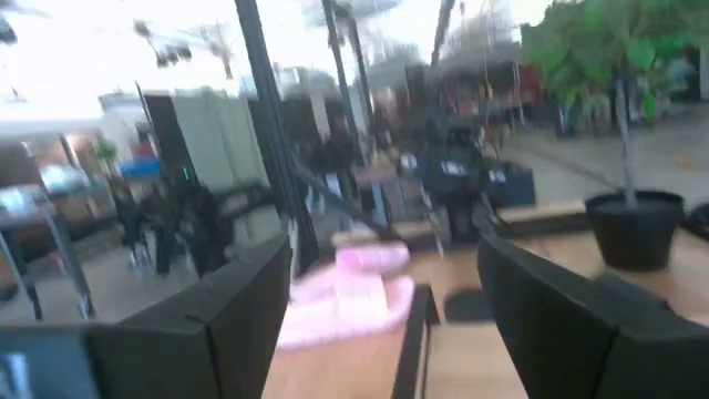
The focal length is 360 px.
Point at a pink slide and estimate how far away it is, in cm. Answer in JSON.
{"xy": [366, 308], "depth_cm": 52.4}
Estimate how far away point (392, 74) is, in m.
3.81
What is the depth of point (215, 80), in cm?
431.6
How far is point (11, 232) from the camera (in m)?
2.70
